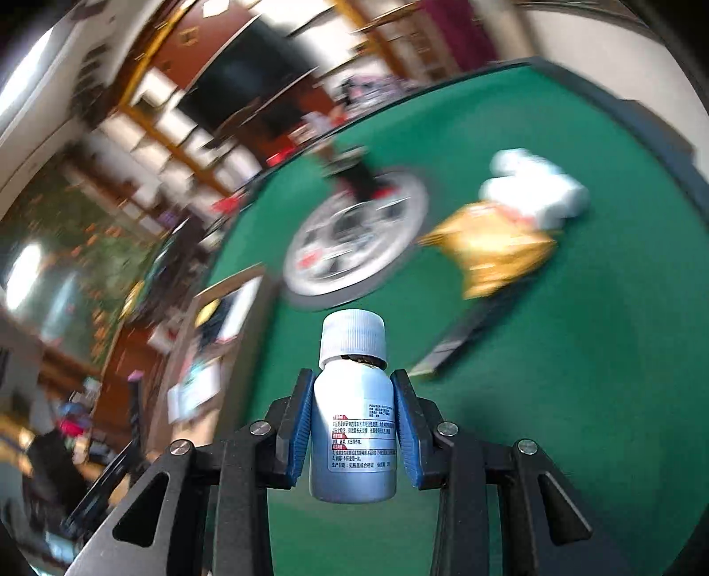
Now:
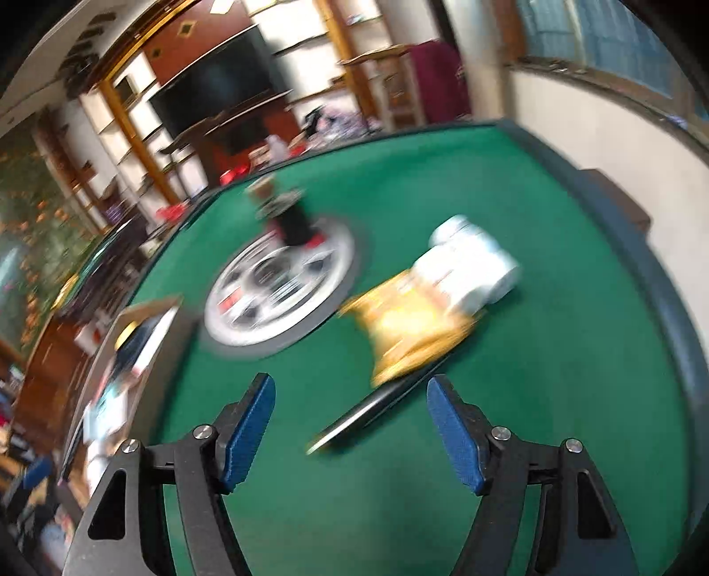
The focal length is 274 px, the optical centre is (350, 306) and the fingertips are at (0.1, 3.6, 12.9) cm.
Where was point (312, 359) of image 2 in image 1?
[402, 292]
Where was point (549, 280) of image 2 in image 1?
[612, 200]
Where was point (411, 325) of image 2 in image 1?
[491, 245]
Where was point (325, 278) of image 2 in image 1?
[400, 221]
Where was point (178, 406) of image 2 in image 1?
[271, 362]
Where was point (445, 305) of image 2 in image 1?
[524, 224]
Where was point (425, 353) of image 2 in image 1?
[510, 267]
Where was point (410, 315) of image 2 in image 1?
[488, 236]
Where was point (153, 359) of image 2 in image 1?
[243, 324]
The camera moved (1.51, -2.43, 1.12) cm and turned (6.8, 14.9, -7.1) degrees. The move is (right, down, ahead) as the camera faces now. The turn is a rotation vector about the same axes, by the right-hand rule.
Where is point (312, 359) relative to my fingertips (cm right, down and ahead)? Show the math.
Match in image 1: (402, 292)
Lens distortion: small
Corrected for the turn = (402, 292) rotated by (-6.8, -14.9, 7.1) degrees = (330, 327)
Parallax in y = 327 - 359 = -32 px
Pixels from centre = 327 - 306 = 21 px
Depth = (focal length × move down - pixels from centre × move ahead) / parallax = (274 × (-2.43) - 21 × 1.12) / (-32) = (-665.82 - 23.52) / (-32) = -689.34 / (-32) = 21.5 cm
Right of the camera = (x - centre x) × depth / focal length = (312 - 350) × 21.5 / 274 = -3.0 cm
Down from the camera = (y - centre y) × depth / focal length = (359 - 306) × 21.5 / 274 = 4.2 cm
Offset = (right, down, depth) - fingertips = (-3.0, 4.2, 21.5) - (0.1, 3.6, 12.9) = (-3.1, 0.6, 8.6) cm
Between the fingers? no
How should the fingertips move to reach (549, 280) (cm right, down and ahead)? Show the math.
Match in image 1: (612, 200)
Lens distortion: too large to triangulate
Depth ≈ 18.9 cm
Right of the camera ≈ 17.2 cm
Down from the camera ≈ -2.2 cm
Offset = (right, down, depth) - fingertips = (17.2, -2.2, 18.9) - (0.1, 3.6, 12.9) = (17.1, -5.8, 6.0) cm
Between the fingers? no
